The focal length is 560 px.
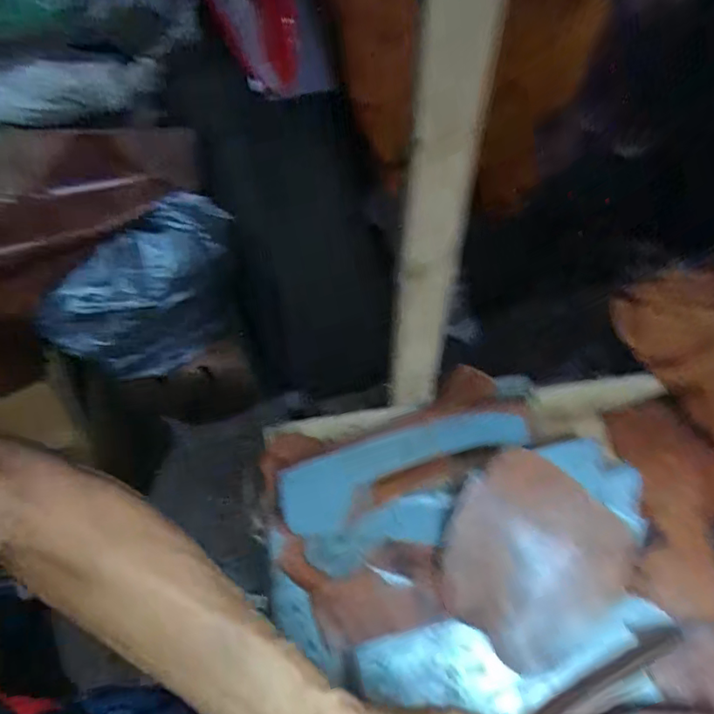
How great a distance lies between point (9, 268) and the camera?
1037mm

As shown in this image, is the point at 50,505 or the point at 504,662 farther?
the point at 504,662

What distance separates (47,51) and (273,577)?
42.47 inches

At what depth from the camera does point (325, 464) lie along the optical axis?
480 millimetres

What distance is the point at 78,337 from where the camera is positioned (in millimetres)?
1053

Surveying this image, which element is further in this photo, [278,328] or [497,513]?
[278,328]

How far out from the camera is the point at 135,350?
112.7 centimetres

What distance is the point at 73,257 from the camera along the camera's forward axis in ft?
3.381

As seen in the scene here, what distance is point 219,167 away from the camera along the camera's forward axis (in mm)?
1128

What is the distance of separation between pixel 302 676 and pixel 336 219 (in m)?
0.989

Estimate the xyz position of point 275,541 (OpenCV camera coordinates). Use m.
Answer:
(-0.067, 0.152, 0.459)

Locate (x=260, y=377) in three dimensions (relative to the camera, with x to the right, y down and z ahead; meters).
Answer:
(-0.241, 0.051, 1.394)

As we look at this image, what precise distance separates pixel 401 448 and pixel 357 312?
85.0cm

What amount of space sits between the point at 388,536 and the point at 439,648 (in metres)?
0.091

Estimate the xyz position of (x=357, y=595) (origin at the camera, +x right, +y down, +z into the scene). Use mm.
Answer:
(0, 192, 448)

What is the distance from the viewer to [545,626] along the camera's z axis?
0.444 metres

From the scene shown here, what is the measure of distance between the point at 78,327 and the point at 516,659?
932 mm

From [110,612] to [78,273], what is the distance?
0.879 meters

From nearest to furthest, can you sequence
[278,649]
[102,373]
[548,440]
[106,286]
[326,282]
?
[278,649] → [548,440] → [106,286] → [102,373] → [326,282]

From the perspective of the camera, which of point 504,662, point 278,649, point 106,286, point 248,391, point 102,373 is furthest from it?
point 248,391

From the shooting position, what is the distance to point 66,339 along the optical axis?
104.7 centimetres

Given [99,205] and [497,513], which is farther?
[99,205]

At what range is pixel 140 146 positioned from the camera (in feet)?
3.447
